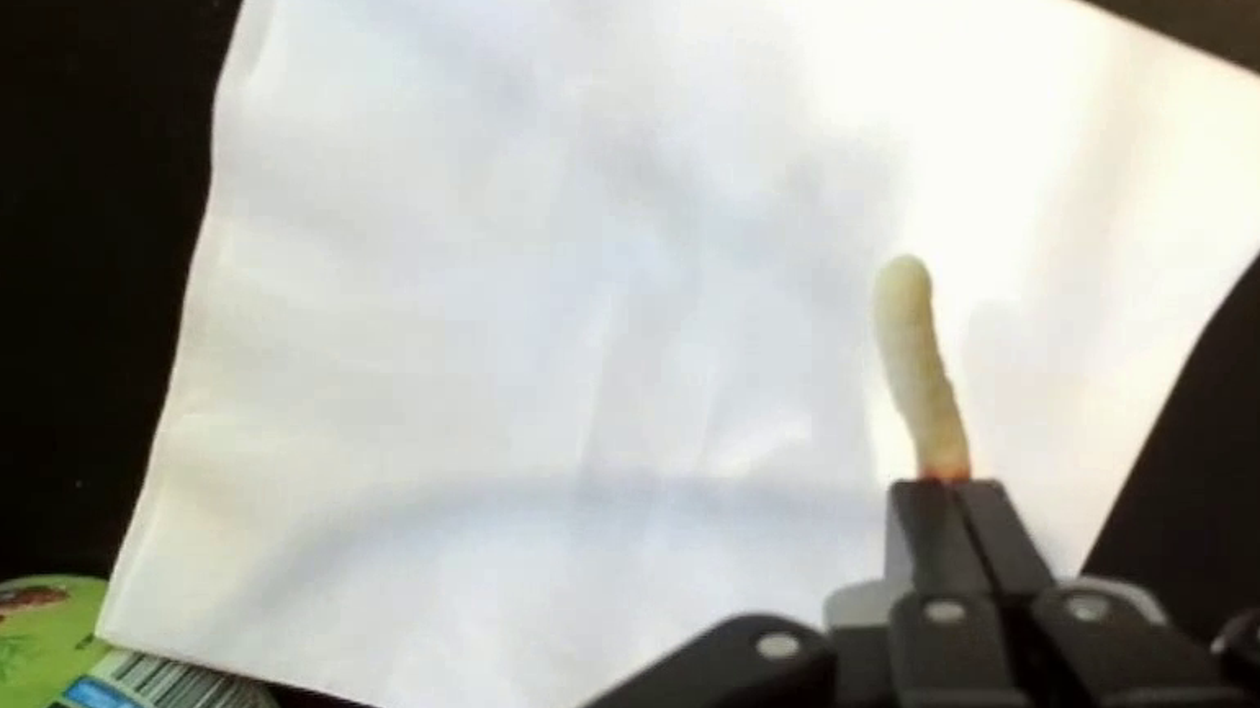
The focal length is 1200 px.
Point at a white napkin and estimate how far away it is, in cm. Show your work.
Position in the image: (621, 90)
Endpoints: (213, 186), (1136, 452)
Apparent size = √((1136 − 213)² + (452 − 186)²) = 961 px
Actual size ≈ 16.7 cm
Depth = focal length × actual size ÷ apparent size = 1200 × 16.7 ÷ 961 = 20.9 cm
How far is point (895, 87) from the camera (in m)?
0.19
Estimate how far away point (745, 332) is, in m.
0.21
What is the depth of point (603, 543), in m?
0.22
